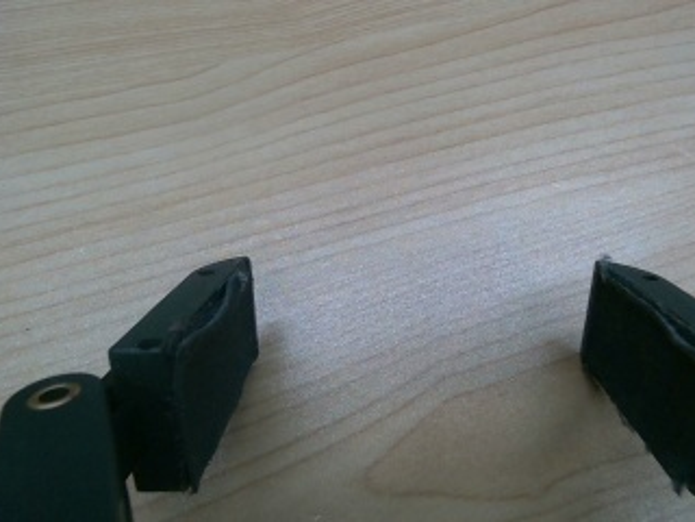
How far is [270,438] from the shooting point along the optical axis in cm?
10.5

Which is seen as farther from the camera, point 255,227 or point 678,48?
point 678,48

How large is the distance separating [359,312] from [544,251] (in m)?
0.05

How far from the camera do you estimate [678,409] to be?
66 millimetres

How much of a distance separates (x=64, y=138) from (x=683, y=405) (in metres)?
0.16

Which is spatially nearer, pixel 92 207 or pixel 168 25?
pixel 92 207

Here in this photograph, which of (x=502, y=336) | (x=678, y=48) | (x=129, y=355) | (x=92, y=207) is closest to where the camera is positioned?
(x=129, y=355)

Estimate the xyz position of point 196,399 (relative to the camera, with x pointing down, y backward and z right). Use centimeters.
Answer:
(2.0, -7.0, -2.2)

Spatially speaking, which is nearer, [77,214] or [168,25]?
[77,214]

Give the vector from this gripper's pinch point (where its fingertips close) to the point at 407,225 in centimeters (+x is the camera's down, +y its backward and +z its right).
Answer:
(-1.7, -1.4, 0.0)

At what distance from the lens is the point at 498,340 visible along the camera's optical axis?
0.367 ft

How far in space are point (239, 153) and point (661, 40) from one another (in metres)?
0.15

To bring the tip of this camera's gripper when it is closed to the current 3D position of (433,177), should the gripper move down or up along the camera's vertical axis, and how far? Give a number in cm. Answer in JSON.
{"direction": "up", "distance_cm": 3.1}

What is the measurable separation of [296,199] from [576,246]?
77 mm

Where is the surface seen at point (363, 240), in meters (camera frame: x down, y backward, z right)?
(-0.005, -0.125, 0.004)

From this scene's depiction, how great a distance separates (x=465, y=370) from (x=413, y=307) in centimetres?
2.0

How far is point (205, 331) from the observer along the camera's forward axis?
0.238ft

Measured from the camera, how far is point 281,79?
0.15 m

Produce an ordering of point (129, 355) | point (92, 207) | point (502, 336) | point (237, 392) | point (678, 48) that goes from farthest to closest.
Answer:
point (678, 48)
point (92, 207)
point (502, 336)
point (237, 392)
point (129, 355)

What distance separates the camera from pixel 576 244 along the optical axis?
0.12 m

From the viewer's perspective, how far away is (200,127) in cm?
14.4

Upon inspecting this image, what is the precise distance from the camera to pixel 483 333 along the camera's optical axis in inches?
4.44

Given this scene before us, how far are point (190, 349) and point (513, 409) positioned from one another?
0.241 ft

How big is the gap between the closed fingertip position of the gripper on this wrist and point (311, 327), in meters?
0.03

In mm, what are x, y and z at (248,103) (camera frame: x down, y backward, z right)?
(-49, -147, -30)

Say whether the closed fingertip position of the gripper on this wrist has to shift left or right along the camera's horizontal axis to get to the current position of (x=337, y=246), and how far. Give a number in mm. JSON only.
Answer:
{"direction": "left", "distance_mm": 19}

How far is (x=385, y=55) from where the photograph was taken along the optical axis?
0.15m
